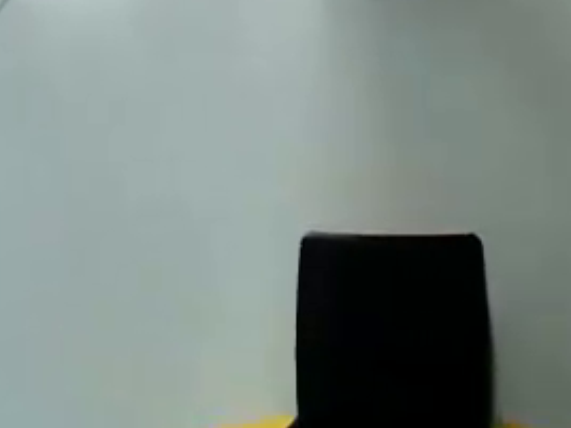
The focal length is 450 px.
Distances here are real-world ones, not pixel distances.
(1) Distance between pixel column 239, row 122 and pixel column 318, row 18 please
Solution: 6.7 cm.
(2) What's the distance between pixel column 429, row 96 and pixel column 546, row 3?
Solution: 9.6 cm.
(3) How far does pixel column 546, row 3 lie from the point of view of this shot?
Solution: 18.4 cm.
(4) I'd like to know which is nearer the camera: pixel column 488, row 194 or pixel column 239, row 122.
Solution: Pixel column 488, row 194.
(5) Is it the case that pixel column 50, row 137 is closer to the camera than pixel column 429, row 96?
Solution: No.
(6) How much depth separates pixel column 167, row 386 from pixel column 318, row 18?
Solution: 5.7 cm.
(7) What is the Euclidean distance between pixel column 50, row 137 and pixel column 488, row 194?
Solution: 19.7 cm.
